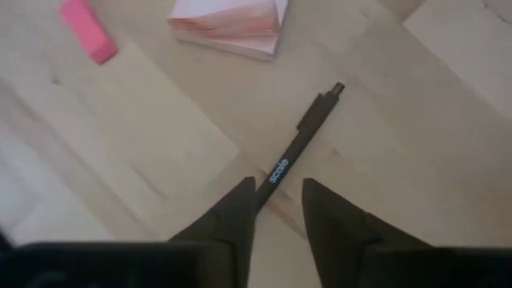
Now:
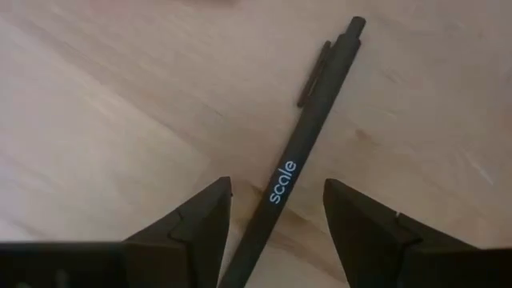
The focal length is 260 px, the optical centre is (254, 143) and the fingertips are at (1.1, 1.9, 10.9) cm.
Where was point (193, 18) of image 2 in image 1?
[244, 69]
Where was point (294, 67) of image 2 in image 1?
[298, 105]
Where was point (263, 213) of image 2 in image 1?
[264, 187]
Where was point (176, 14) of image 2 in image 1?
[235, 65]
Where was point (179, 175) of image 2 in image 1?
[221, 156]
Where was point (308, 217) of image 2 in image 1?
[292, 196]
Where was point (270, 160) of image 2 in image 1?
[275, 157]
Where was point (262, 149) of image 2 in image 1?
[272, 149]
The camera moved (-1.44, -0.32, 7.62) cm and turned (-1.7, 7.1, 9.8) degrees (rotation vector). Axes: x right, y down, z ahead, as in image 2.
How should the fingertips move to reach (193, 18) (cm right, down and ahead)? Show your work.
In image 1: (244, 69)
Lens distortion: small
Corrected for the turn = (244, 69) rotated by (1.7, -7.1, -9.8) degrees = (198, 65)
Disparity in y = 65 − 18 = 47 px
Pixels from centre = 65 − 143 = -78 px
Depth = (focal length × move down − pixels from centre × move ahead) / disparity = (260 × (-0.32) − (-78) × 7.62) / 47 = (-83.2 − (-594.36)) / 47 = 511.16 / 47 = 10.9 cm
Right of the camera = (x − centre x) × depth / focal length = (193 − 254) × 10.9 / 260 = -2.6 cm
Down from the camera = (y − centre y) × depth / focal length = (18 − 143) × 10.9 / 260 = -5.2 cm
From the fingertips = (right, down, depth) − fingertips = (-2.6, -5.2, 10.9) − (1.1, 1.9, 10.9) = (-3.7, -7.1, 0.0) cm
Would closing now pinch that exact spot? no
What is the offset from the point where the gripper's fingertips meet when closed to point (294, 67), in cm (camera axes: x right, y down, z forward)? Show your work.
In image 1: (298, 105)
Lens distortion: small
Corrected for the turn = (298, 105) rotated by (1.7, -7.1, -9.8) degrees = (258, 93)
Disparity in x = 258 − 294 = -36 px
Pixels from centre = 258 − 254 = 4 px
Depth = (focal length × move right − pixels from centre × move ahead) / disparity = (260 × (-1.44) − 4 × 7.62) / (-36) = (-374.4 − 30.48) / (-36) = -404.88 / (-36) = 11.2 cm
Right of the camera = (x − centre x) × depth / focal length = (294 − 254) × 11.2 / 260 = 1.7 cm
Down from the camera = (y − centre y) × depth / focal length = (67 − 143) × 11.2 / 260 = -3.3 cm
From the fingertips = (right, down, depth) − fingertips = (1.7, -3.3, 11.2) − (1.1, 1.9, 10.9) = (0.6, -5.2, 0.3) cm
Would closing now pinch that exact spot? no
